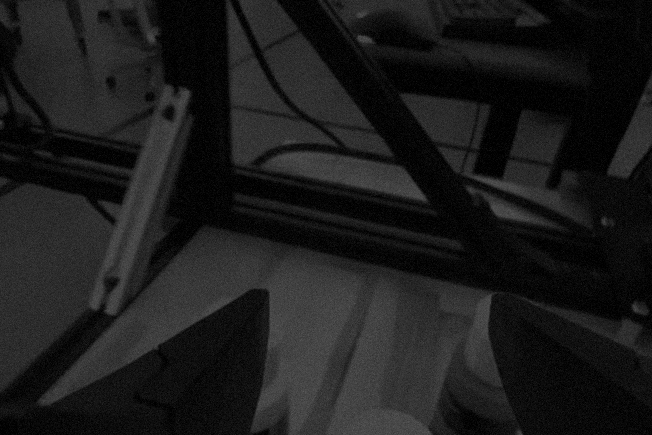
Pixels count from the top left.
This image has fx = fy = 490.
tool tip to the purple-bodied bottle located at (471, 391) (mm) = 92
